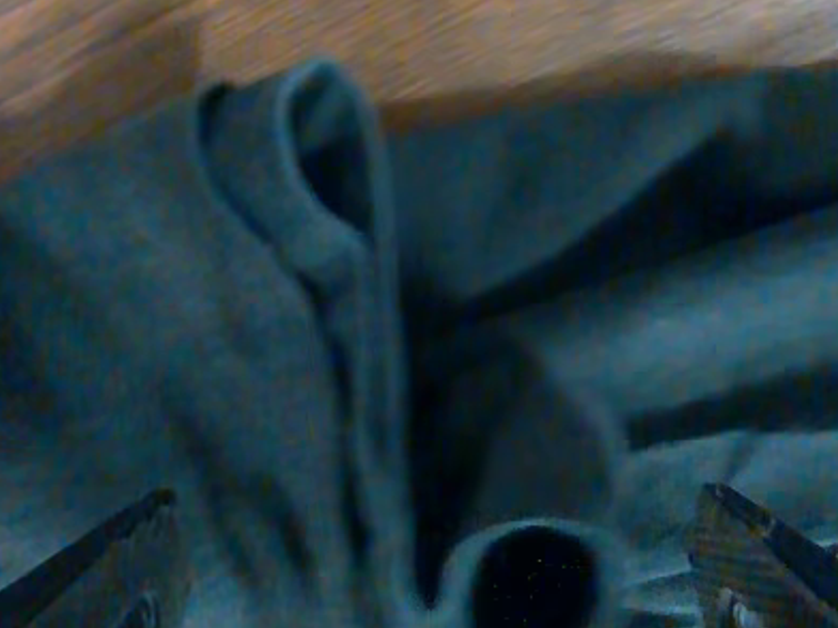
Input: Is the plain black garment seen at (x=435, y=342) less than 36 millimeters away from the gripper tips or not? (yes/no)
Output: No
